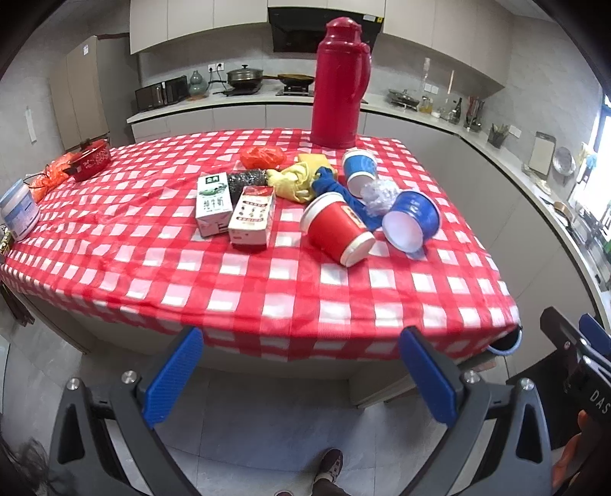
Q1. camera to the spot at (430, 361) distance pls
Answer in centimetres. Round it.
A1. 8

Q2. the camera and the spot at (127, 381) less than 20 centimetres apart?
A2. Yep.

Q3. Determine the additional camera distance of the tall red thermos near (340, 84) over the tipped blue bowl near (412, 220). Answer in centimetres. Round it.
A3. 17

Q4. Length of the straight line joining the tipped red cup near (334, 229) and the spot at (139, 366)? Answer in centimetres. Round it.
A4. 122

Q5. Estimate how far from the lens the tipped red cup near (334, 229) is. Answer in centimetres. Round it.
A5. 27

Q6. Along the viewing direction, how far away is the orange bag near (262, 157)? Answer in centimetres. Round it.
A6. 40

Q7. Depth check: which is nearer the camera, the spot at (424, 131) or the red checked table near (267, 290)?
A7. red checked table near (267, 290)

Q8. please estimate depth for the spot at (139, 366)
Answer in centimetres. Round it.
A8. 91

